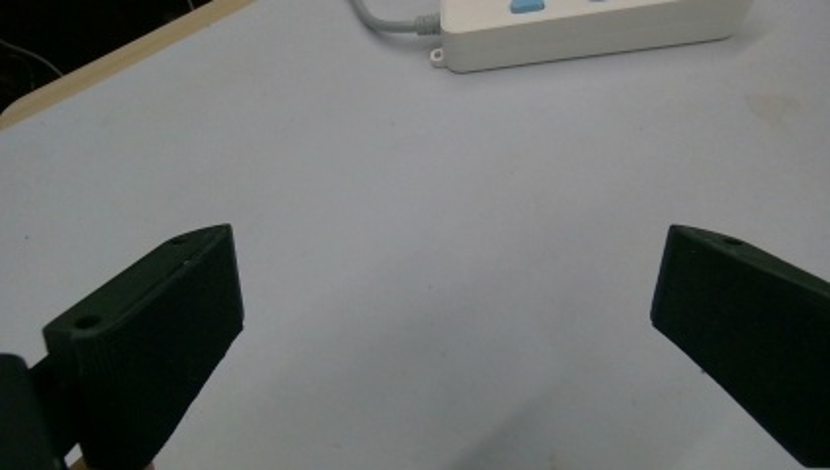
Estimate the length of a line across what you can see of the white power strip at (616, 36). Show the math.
Actual span ≈ 15.8 cm
Edge pixels: (443, 36), (729, 36)
Span in pixels = 729 − 443 = 286 px
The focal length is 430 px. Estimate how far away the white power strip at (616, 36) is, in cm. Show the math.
Distance = focal length × actual span / span in pixels = 430 × 15.8 / 286 = 23.8 cm
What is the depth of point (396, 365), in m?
0.169
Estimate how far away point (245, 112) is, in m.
0.283
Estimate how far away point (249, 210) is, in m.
0.231
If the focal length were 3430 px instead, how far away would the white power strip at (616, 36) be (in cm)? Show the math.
Distance = focal length × actual span / span in pixels = 3430 × 15.8 / 286 = 189.5 cm
